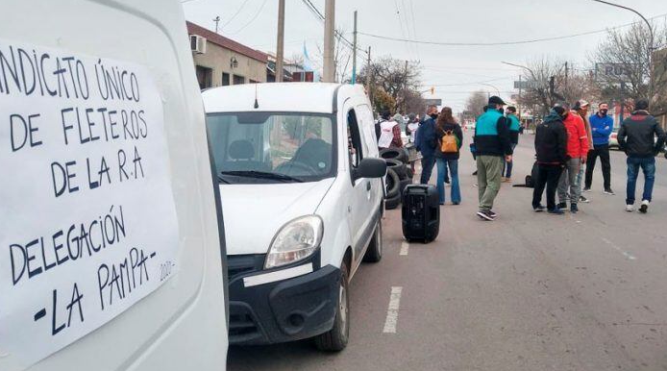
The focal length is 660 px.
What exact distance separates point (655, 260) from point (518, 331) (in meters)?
3.32

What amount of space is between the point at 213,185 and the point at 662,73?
165ft

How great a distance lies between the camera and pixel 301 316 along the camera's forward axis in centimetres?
431

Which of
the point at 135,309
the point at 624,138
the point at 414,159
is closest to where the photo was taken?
the point at 135,309

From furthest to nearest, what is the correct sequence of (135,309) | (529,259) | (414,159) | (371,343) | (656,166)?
(656,166) → (414,159) → (529,259) → (371,343) → (135,309)

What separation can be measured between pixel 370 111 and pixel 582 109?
502 cm

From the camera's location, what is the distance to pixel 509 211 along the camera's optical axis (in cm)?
1158

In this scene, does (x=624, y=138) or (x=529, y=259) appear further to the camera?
(x=624, y=138)

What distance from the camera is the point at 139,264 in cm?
164

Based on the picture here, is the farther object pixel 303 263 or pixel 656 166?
pixel 656 166

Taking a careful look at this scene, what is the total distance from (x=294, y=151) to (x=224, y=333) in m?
3.44

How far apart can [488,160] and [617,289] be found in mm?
4091

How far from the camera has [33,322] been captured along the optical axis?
3.98 ft

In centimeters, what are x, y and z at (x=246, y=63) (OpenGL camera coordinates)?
(-413, 577, -3157)

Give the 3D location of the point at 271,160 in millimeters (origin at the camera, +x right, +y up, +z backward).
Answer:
(-510, 210, -5482)

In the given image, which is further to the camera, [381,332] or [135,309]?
[381,332]

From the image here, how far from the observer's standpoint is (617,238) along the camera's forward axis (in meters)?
9.05

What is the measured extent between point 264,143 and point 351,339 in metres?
1.75

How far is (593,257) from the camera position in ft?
26.1

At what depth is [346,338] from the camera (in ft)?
16.3

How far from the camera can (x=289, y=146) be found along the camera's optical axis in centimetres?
559

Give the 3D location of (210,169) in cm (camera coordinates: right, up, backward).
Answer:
(-40, 5, -220)

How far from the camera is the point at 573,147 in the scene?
35.6 feet
